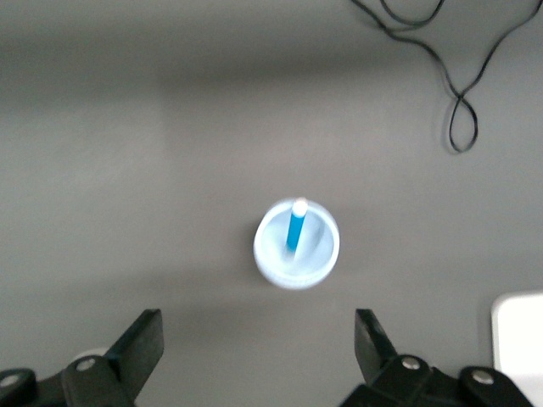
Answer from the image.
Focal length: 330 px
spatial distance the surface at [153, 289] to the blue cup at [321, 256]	0.238 m
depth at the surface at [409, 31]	0.444 m
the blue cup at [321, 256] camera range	0.411 m
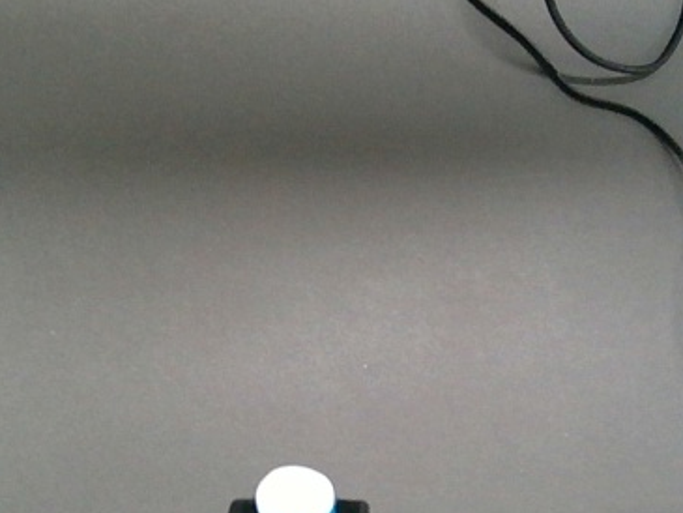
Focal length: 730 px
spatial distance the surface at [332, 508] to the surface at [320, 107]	0.271 m
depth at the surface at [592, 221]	0.388 m
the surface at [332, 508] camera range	0.142 m
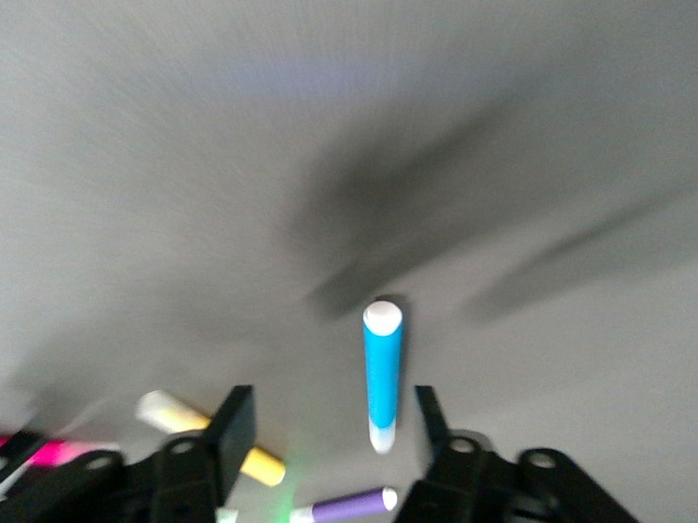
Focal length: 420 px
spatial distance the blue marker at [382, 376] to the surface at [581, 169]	0.109 m
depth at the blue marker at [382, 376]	0.179 m
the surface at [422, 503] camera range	0.084 m
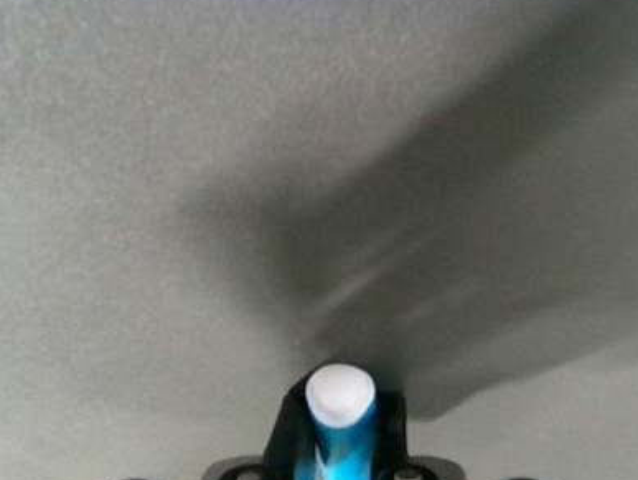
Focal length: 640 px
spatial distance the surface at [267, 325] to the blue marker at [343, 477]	0.047 m
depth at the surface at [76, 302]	0.133 m
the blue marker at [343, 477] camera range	0.154 m
